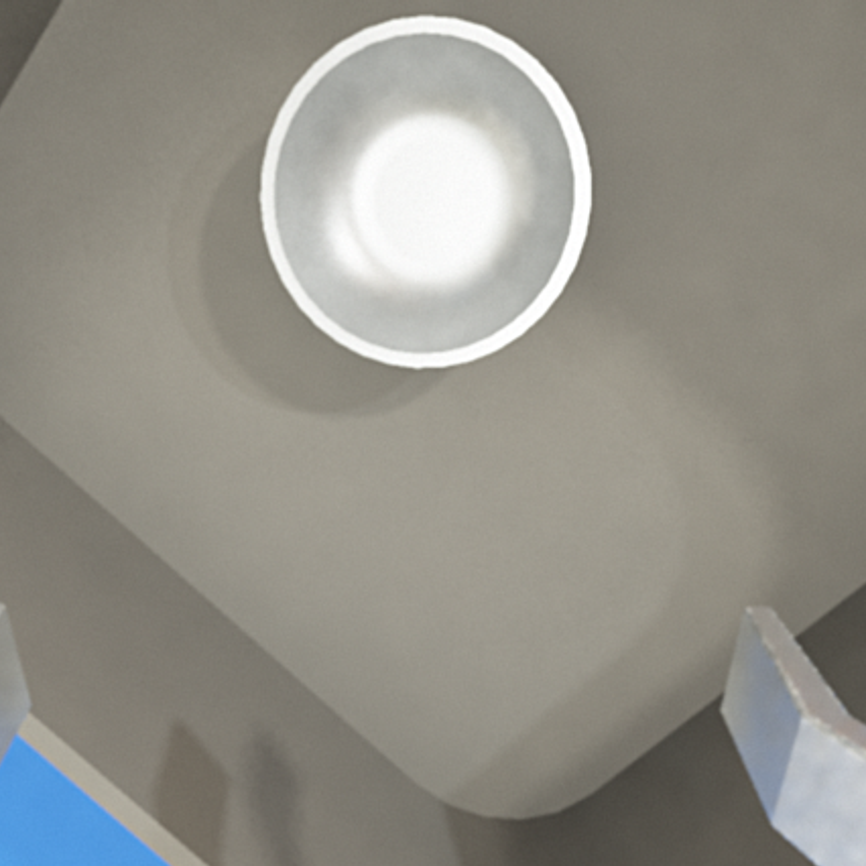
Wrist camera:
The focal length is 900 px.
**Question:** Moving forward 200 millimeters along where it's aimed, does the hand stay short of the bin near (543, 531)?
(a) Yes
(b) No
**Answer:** b

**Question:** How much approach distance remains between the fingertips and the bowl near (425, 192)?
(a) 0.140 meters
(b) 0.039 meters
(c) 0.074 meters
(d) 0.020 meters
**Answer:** a

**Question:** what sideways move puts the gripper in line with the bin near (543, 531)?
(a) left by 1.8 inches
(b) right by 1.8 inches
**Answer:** b

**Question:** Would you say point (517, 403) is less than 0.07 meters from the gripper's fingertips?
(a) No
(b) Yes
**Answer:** a

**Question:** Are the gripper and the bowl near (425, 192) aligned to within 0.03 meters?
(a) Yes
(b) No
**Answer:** b

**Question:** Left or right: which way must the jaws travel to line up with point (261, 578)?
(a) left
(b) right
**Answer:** a

